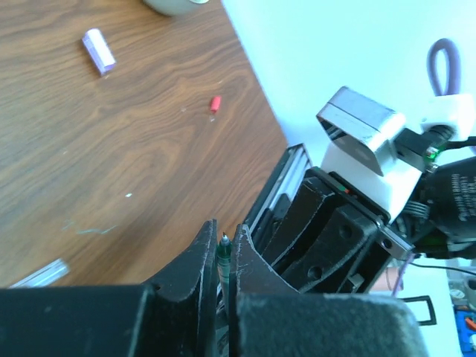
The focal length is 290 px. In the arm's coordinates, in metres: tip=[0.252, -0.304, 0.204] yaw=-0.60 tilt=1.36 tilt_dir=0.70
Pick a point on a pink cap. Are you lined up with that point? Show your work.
Pink cap: at (216, 103)
Where the gripper would land if lowered vertically: (63, 258)
Error right in the picture ≈ 0.179 m
Error up in the picture ≈ 0.269 m
Picture right, in the arm's axes = (cos(yaw), sin(yaw)) = (cos(-0.60), sin(-0.60)) = (0.825, -0.565)
Picture up, in the arm's axes = (-sin(yaw), cos(yaw)) = (0.565, 0.825)
Move = error right · picture right + error up · picture up = 0.179 · (0.825, -0.565) + 0.269 · (0.565, 0.825) = (0.300, 0.121) m
Target = tip + move = (0.252, -0.304) + (0.300, 0.121) = (0.552, -0.183) m
Length of the move = √(0.300² + 0.121²) = 0.323 m
Lined up (within 0.02 m)? 0.323 ≥ 0.02, so no
